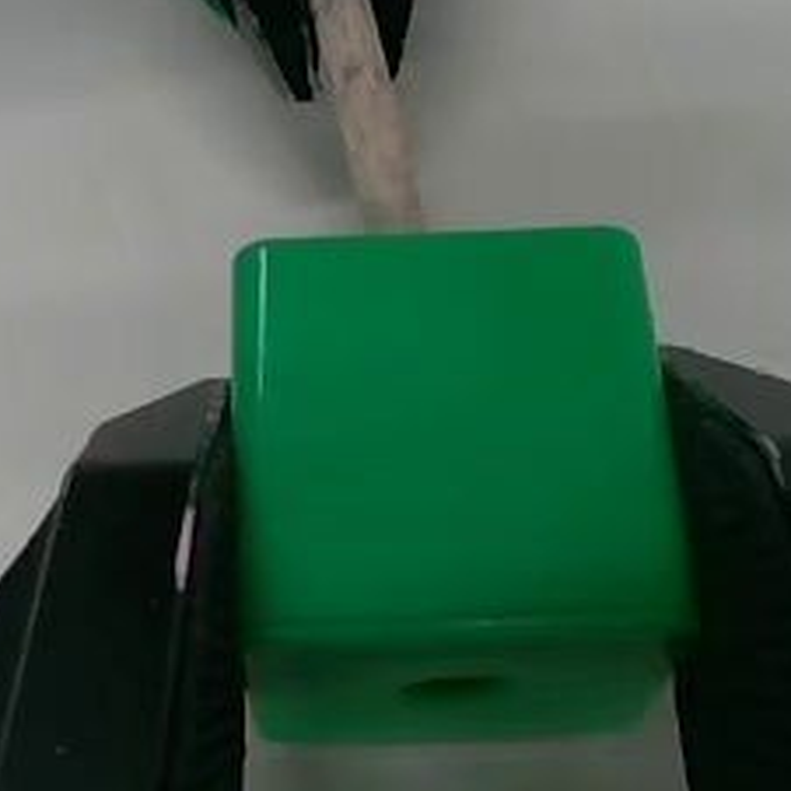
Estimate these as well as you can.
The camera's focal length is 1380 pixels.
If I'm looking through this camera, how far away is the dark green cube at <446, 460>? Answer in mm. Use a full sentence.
The distance between the lens and the dark green cube at <446, 460> is 81 mm.
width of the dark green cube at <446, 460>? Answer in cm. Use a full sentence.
A gripper closing on the dark green cube at <446, 460> needs an opening of about 2.5 cm.
